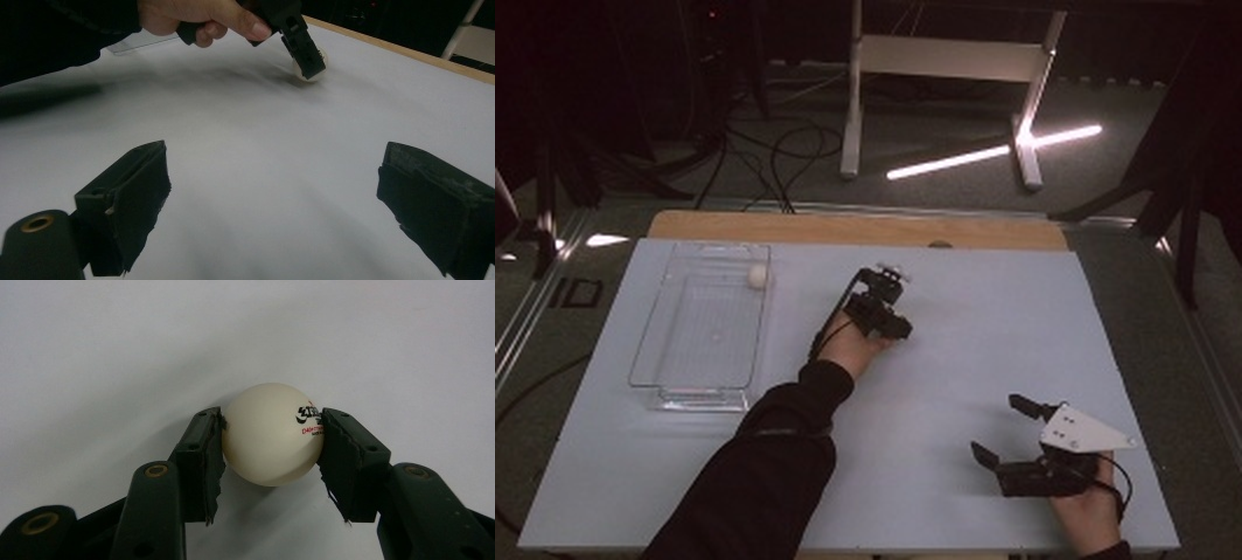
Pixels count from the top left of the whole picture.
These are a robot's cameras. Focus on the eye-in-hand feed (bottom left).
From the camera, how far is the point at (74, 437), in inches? 4.6 inches
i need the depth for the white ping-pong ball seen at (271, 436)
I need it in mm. 73 millimetres
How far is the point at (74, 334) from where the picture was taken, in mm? 130 millimetres
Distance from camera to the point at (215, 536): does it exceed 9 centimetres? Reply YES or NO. YES
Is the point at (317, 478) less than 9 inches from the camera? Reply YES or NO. YES
